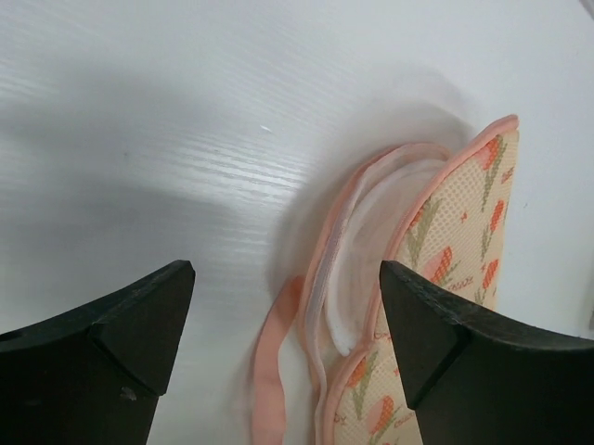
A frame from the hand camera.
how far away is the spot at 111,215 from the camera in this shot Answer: roughly 0.165 metres
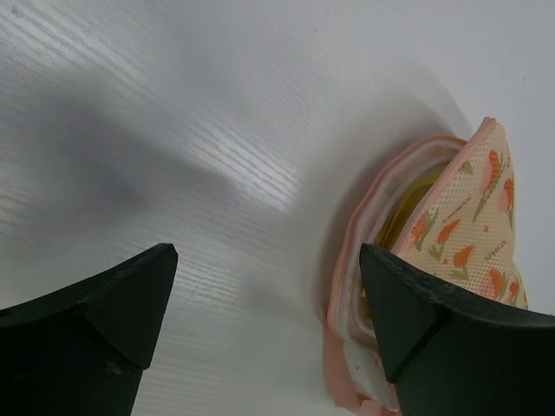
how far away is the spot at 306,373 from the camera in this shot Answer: roughly 0.267 metres
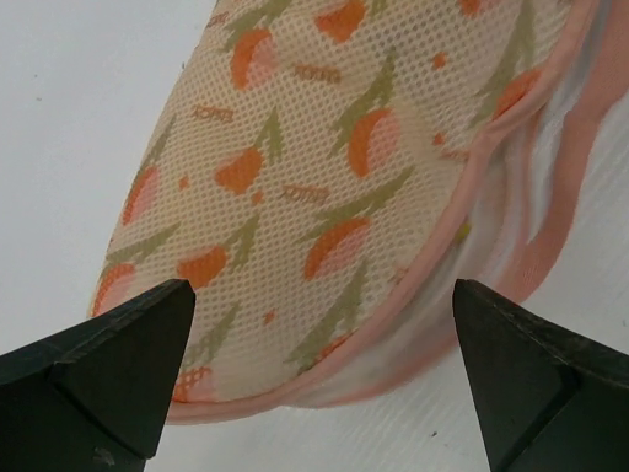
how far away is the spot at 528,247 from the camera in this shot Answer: roughly 0.204 metres
